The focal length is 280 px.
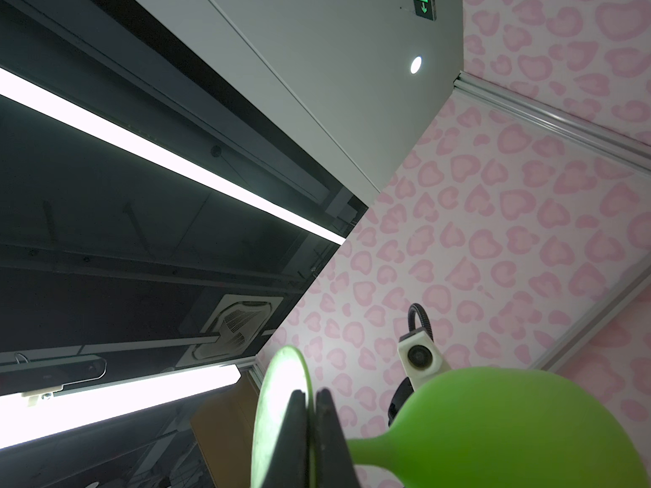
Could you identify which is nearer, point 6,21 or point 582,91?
point 582,91

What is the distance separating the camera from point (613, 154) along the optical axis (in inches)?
24.97

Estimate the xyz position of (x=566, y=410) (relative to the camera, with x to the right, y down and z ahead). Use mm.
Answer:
(96, 62, 119)

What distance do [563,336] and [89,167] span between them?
263.3 centimetres

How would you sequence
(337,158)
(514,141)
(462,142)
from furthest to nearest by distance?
(337,158), (462,142), (514,141)

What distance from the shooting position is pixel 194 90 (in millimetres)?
1796

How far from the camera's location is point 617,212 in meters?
0.633

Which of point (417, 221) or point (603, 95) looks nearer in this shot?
point (603, 95)

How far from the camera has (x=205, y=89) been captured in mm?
1862

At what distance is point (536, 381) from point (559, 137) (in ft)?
2.558

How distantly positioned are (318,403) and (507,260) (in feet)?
2.495

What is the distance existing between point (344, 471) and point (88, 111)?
5.152 feet

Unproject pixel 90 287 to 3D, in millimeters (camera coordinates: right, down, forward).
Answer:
(-1912, 328, 2155)

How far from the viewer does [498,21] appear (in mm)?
604

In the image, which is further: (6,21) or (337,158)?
(337,158)

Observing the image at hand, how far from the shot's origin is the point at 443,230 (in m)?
0.785

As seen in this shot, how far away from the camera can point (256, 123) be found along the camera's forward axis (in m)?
2.260

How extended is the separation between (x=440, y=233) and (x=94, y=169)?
7.704ft

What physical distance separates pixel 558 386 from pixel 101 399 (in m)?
0.693

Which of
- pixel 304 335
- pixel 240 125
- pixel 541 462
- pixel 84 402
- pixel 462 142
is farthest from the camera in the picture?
pixel 240 125

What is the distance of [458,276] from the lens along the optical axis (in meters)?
0.751

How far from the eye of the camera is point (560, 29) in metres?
0.536

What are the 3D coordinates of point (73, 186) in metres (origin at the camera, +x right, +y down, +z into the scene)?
(-1.815, -0.388, 1.909)
